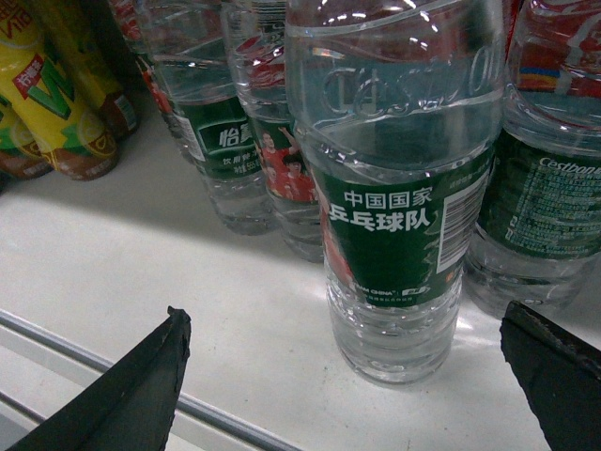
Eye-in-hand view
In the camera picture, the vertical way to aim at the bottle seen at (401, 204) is up.
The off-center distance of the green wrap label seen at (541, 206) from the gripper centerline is 8.5cm to the right.
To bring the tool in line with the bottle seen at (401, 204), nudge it right.
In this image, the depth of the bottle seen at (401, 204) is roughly 9.7cm.
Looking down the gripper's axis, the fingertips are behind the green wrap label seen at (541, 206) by 6.3cm.
